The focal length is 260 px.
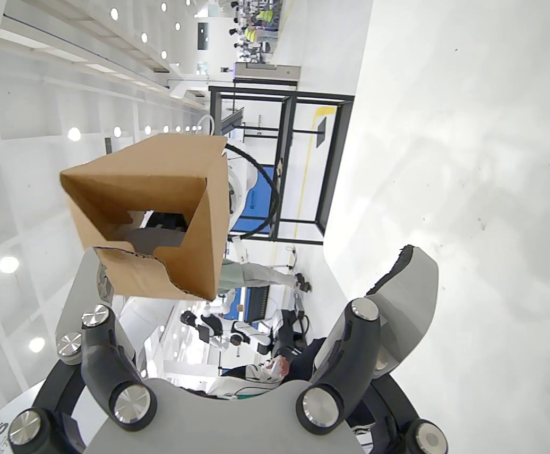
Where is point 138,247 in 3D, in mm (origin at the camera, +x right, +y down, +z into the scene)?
(-83, 13, 141)

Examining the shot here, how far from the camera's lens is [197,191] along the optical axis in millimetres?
132

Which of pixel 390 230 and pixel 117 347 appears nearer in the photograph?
pixel 117 347

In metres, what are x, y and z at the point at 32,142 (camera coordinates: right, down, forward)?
(-3.292, -1.154, 2.944)

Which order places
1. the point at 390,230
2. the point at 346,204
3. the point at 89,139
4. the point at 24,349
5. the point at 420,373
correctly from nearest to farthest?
the point at 420,373 < the point at 390,230 < the point at 346,204 < the point at 24,349 < the point at 89,139

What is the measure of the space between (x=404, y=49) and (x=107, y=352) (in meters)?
0.496

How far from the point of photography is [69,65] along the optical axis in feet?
11.114

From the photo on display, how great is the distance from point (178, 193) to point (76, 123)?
4.989 meters

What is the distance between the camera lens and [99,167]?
125 millimetres

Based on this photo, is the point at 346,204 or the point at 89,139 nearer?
the point at 346,204

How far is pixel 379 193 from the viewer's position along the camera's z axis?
1.476 feet

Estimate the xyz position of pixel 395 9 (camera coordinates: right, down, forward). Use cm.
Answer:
(18.8, -33.9, 41.4)

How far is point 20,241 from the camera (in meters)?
2.825

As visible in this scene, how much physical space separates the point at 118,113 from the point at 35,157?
2026 mm

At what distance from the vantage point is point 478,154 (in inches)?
10.44

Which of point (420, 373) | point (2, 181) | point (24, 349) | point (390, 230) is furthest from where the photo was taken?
point (24, 349)

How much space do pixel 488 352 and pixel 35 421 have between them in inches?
12.35

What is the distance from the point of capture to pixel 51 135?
10.543 ft

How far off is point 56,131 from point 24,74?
79.1cm

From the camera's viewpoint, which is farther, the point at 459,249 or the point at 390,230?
the point at 390,230

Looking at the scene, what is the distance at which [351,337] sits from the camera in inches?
3.06

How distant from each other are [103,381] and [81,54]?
488.3cm

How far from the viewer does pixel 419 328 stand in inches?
3.40
